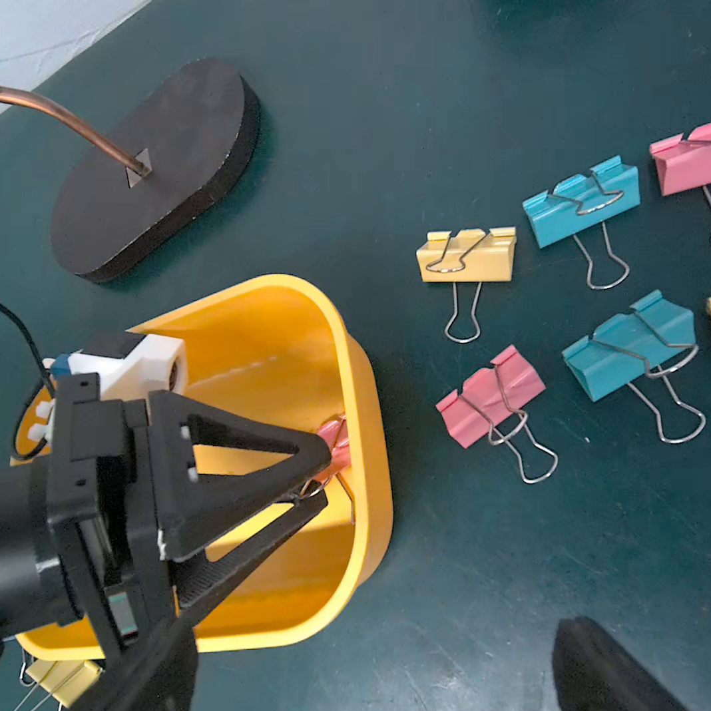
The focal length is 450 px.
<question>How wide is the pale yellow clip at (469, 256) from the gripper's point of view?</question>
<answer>3.0 centimeters.</answer>
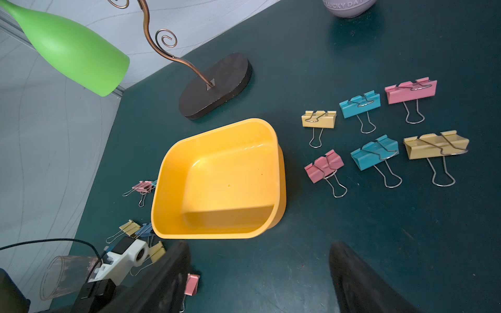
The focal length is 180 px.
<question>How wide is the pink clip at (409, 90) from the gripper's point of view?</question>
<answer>2.8 centimeters.</answer>
